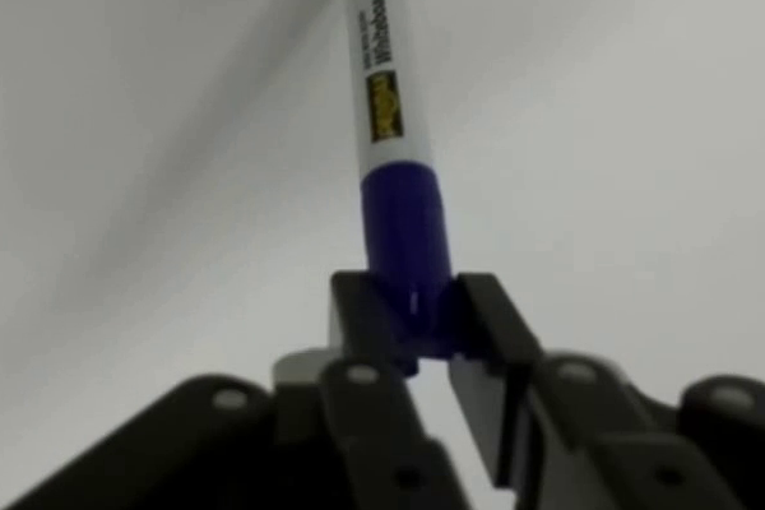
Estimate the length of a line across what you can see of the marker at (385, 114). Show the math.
Physical size ≈ 1.4 cm
Opposite edges: (357, 118), (423, 110)
Size in pixels = sqrt((423 - 357)^2 + (118 - 110)^2) = 66 px
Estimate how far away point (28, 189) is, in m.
0.280
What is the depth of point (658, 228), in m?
0.350
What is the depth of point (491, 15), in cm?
27.5
